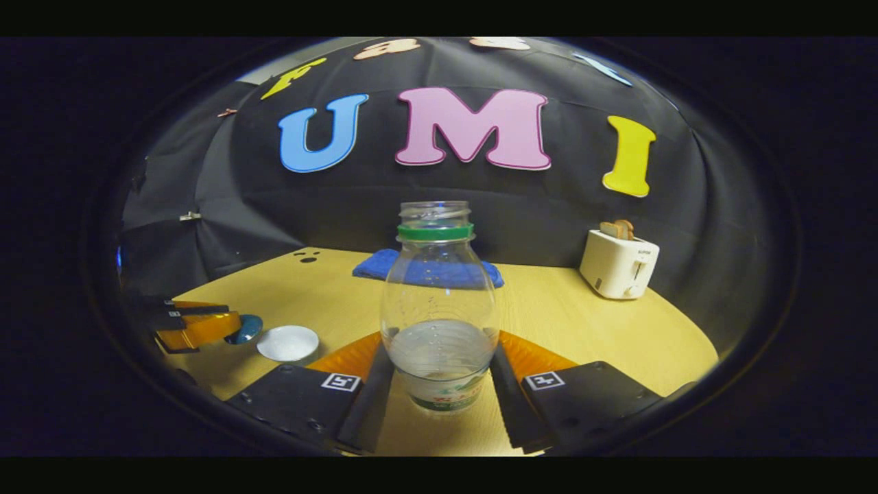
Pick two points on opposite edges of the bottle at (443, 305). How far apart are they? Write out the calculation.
Real size ≈ 5.8 cm
Edges: (381, 308), (494, 304)
Size in pixels = √((494 - 381)² + (308 - 304)²) = 113 px
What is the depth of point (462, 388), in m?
0.102
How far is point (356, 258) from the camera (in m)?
0.567
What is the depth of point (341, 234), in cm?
60.5
